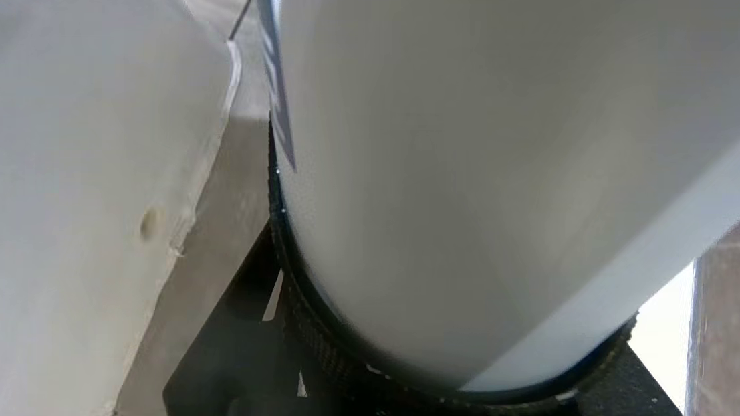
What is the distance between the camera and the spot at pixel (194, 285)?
Its depth is about 25.6cm.
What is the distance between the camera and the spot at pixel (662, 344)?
Its depth is about 23.3cm.
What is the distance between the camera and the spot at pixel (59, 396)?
Its depth is about 21.7cm.
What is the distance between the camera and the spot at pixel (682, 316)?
Its depth is about 23.9cm.
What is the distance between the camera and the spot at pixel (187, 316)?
Its depth is about 25.0cm.
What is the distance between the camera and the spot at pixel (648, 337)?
Its depth is about 23.4cm.
